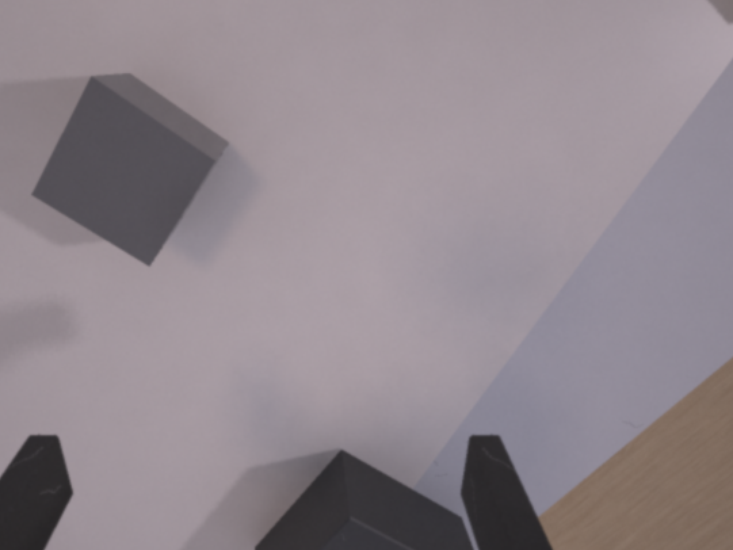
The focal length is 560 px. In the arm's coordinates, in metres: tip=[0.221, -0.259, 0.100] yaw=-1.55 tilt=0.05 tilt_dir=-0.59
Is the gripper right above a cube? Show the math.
Cube: pixel (129, 164)
Where the gripper would land: (278, 271)
Offset right in the picture: about -0.041 m
Offset up in the picture: about 0.048 m
Picture right, in the arm's axes = (cos(yaw), sin(yaw)) = (cos(-1.55), sin(-1.55)) = (0.021, -1.000)
Picture up, in the arm's axes = (-sin(yaw), cos(yaw)) = (1.000, 0.021)
Move = offset right * picture right + offset up * picture up = -0.041 * (0.021, -1.000) + 0.048 * (1.000, 0.021) = (0.047, 0.042) m
Goal = tip + move = (0.221, -0.259) + (0.047, 0.042) = (0.268, -0.217) m
Distance to move = sqrt(0.047^2 + 0.042^2) = 0.063 m
Lined up (within 0.02 m)? 0.063 >= 0.02, so no
